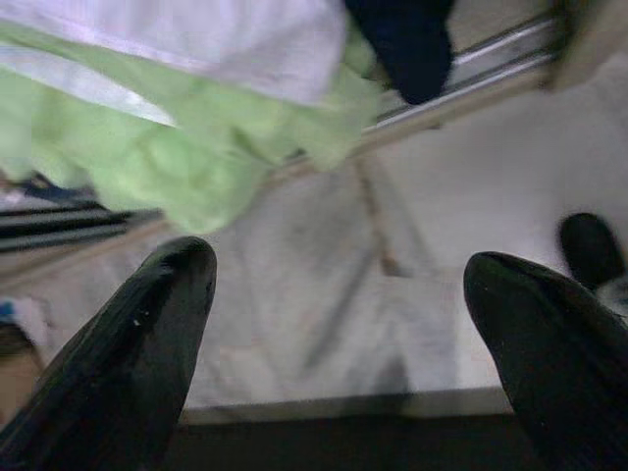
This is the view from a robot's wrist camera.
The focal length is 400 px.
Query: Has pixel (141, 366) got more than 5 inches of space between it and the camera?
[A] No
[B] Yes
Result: A
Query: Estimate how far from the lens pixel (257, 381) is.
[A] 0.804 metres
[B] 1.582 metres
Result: A
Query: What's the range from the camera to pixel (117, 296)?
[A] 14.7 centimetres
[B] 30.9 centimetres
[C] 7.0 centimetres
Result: C
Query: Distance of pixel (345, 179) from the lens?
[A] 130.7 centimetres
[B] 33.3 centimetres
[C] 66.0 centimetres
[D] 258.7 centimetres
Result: C
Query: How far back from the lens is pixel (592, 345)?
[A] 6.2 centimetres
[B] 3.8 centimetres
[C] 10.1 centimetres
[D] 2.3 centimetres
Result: A
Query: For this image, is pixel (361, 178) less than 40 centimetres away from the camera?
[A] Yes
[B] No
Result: B
